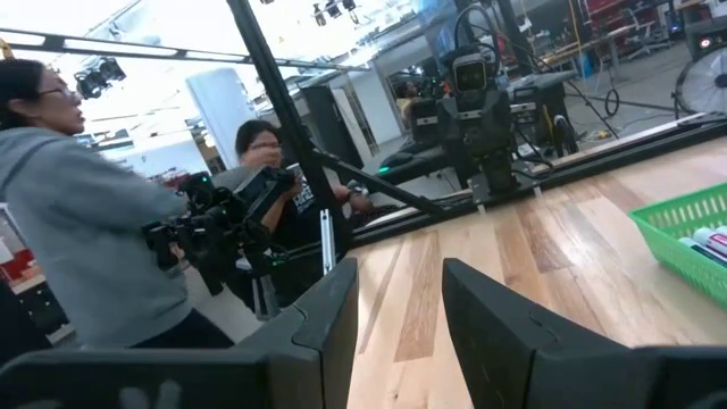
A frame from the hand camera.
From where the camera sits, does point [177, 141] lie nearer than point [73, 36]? no
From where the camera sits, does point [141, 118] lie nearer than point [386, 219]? no
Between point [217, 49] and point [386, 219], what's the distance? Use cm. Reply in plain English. Point [217, 49] and point [386, 219] are 367 cm apart.
